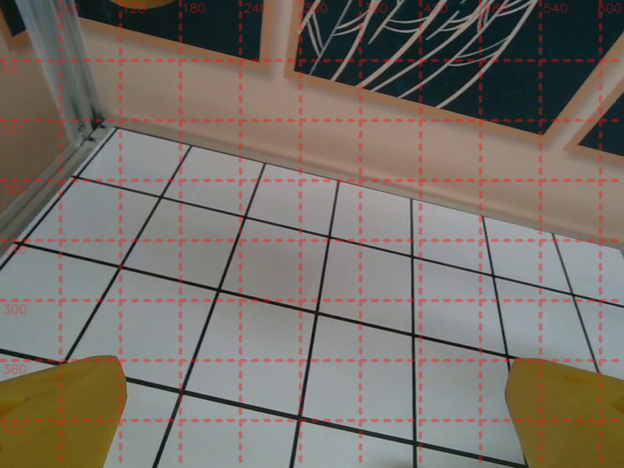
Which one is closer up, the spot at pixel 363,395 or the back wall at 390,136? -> The spot at pixel 363,395
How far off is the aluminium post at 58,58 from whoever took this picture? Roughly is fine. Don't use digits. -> Four hundred fifty-six millimetres
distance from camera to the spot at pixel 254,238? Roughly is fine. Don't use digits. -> Four hundred thirty millimetres
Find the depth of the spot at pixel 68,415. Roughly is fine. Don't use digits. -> Seventy-four millimetres
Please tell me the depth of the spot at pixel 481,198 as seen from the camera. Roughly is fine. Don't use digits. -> Five hundred thirty-seven millimetres
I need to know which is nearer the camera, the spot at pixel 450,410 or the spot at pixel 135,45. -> The spot at pixel 450,410
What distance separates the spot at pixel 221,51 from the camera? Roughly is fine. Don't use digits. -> Four hundred forty-eight millimetres
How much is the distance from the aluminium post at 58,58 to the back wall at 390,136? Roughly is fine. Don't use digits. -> Four hundred fourteen millimetres
